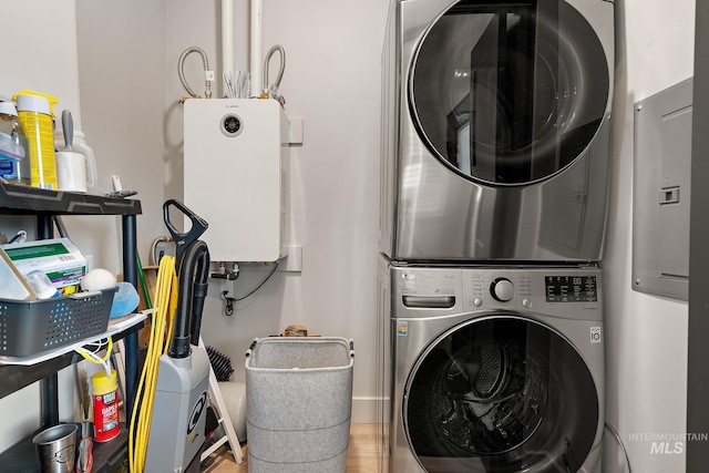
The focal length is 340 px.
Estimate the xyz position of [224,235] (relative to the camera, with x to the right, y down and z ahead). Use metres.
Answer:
(-0.53, 0.00, 1.39)

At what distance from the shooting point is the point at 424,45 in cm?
98

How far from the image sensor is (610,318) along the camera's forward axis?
1016 mm

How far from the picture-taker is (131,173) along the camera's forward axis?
142cm

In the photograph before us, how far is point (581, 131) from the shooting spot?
0.99 metres

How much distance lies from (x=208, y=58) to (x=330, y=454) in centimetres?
180

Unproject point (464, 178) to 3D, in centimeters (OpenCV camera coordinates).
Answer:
(32, -17, 100)

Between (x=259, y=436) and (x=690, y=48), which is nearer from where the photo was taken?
(x=690, y=48)

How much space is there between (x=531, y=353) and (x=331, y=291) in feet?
3.15

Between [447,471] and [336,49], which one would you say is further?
[336,49]

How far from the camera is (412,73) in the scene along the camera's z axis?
98cm

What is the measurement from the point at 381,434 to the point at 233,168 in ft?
3.88

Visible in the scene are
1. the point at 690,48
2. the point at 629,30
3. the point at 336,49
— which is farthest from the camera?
the point at 336,49

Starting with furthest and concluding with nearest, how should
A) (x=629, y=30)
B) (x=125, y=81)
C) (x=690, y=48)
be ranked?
(x=125, y=81) → (x=629, y=30) → (x=690, y=48)

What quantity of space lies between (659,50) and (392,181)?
73cm

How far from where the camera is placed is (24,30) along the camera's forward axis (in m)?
0.86

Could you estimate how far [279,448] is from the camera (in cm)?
114

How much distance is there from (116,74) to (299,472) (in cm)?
160

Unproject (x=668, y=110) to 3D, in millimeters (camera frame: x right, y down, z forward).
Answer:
(739, -297, 806)

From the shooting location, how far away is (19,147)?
664 mm

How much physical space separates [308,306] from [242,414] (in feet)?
1.80

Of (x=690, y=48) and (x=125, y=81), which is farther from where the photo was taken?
(x=125, y=81)

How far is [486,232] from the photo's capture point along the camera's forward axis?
3.34 feet
